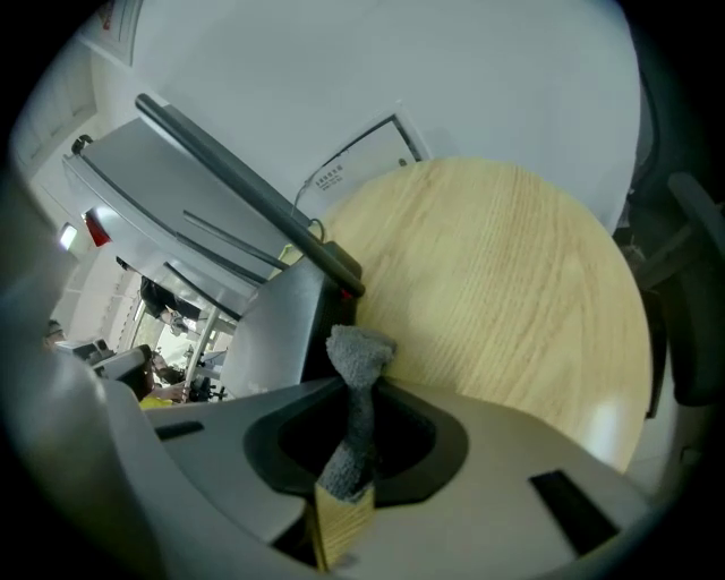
(1) what depth is the point at <303, 320> at
Use a full sentence.
Solution: From the lens, the point at <303, 320> is about 12.8 centimetres away.
(2) what depth is the point at <263, 257> at
Use a full sentence.
Solution: From the lens, the point at <263, 257> is about 23.5 centimetres away.
(3) what depth is the point at <272, 350> at
Use a full sentence.
Solution: From the lens, the point at <272, 350> is about 13.6 centimetres away.
(4) what depth is the point at <279, 232> at
Use a full sentence.
Solution: From the lens, the point at <279, 232> is about 9.6 centimetres away.
(5) what depth is the point at <275, 289> at
Use a full sentence.
Solution: From the lens, the point at <275, 289> is about 21.1 centimetres away.
(6) what depth is the point at <417, 150> at
Use a full sentence.
Solution: From the lens, the point at <417, 150> is about 26.8 centimetres away.
(7) Report the depth value at the point at <346, 270>. Use a full sentence.
Solution: The distance between the lens and the point at <346, 270> is 12.8 centimetres.
(8) Please give distance of the point at <272, 350> from the point at <275, 289>. Use a full sentence.
Solution: Measured point to point, the point at <272, 350> and the point at <275, 289> are 9.8 centimetres apart.
